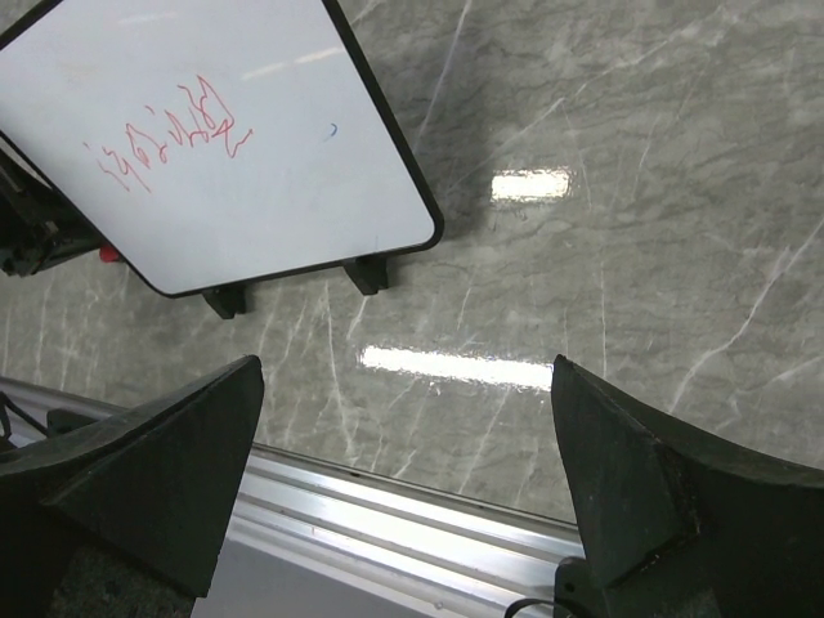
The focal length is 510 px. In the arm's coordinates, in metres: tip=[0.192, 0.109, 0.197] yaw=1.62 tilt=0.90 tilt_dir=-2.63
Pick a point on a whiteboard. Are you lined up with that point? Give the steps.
Whiteboard: at (219, 134)
Spot straight below the gripper: (566, 311)
Gap right in the image ≈ -0.186 m
Gap up in the image ≈ 0.108 m
Image right, in the arm's axes = (cos(yaw), sin(yaw)) = (cos(1.62), sin(1.62)) = (-0.049, 0.999)
Image up, in the arm's axes = (-sin(yaw), cos(yaw)) = (-0.999, -0.049)
Move = gap right · image right + gap up · image up = -0.186 · (-0.049, 0.999) + 0.108 · (-0.999, -0.049) = (-0.099, -0.191) m
Target = tip + move = (0.192, 0.109) + (-0.099, -0.191) = (0.093, -0.082) m
Length of the move = √((-0.099)² + (-0.191)²) = 0.215 m
Lined up (within 0.02 m)? 0.215 ≥ 0.02, so no
